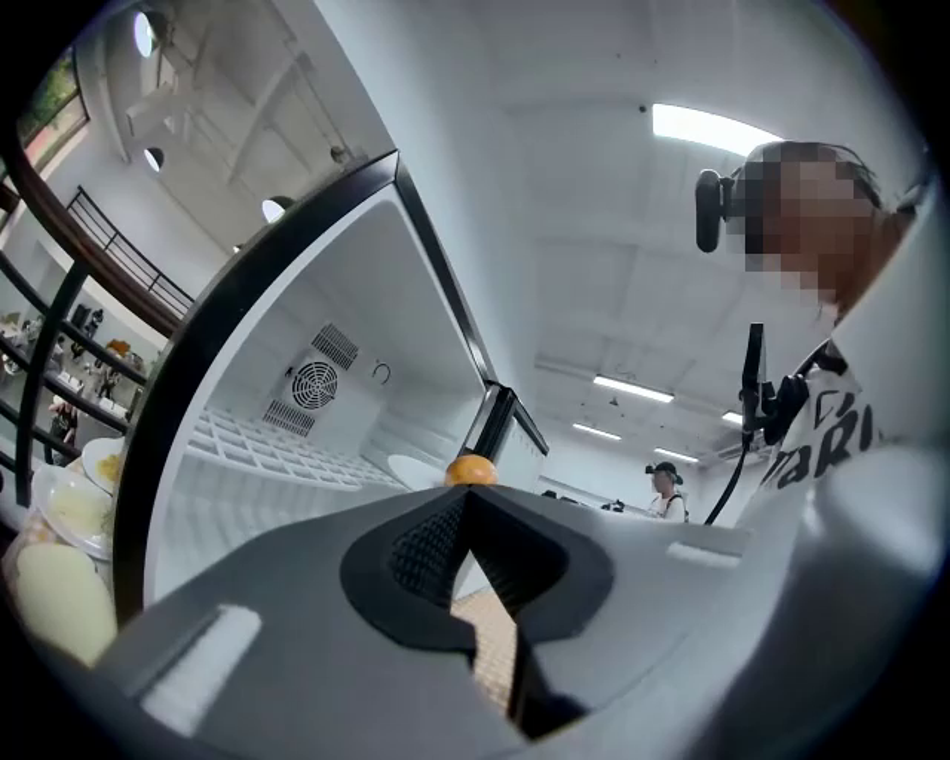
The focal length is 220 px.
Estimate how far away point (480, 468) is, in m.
0.283
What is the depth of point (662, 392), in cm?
286.6
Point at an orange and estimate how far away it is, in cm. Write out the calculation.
Location: (471, 472)
Edges: (447, 469), (496, 469)
Apparent size = 496 - 447 = 49 px
Physical size ≈ 6.6 cm
Distance from the camera = focal length · physical size / apparent size = 220 · 6.6 / 49 = 29.6 cm
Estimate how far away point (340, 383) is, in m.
0.359
